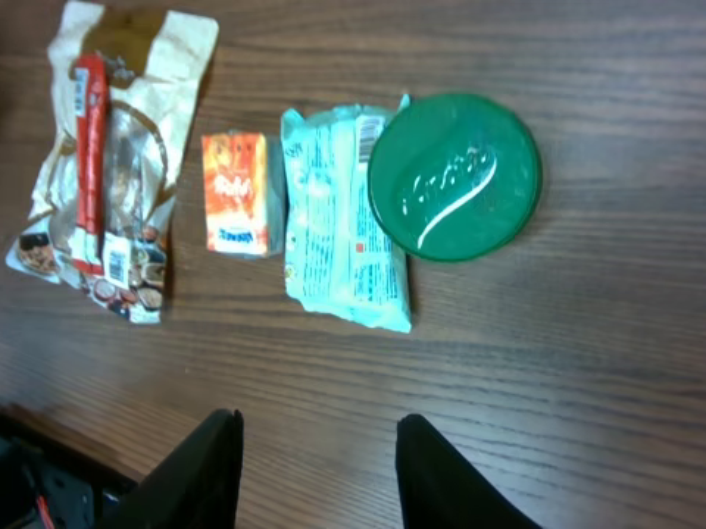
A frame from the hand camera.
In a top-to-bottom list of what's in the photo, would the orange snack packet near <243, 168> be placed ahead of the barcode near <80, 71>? No.
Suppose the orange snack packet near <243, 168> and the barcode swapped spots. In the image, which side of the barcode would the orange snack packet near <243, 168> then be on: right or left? Left.
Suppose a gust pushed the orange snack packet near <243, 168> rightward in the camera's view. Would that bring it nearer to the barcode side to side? No.
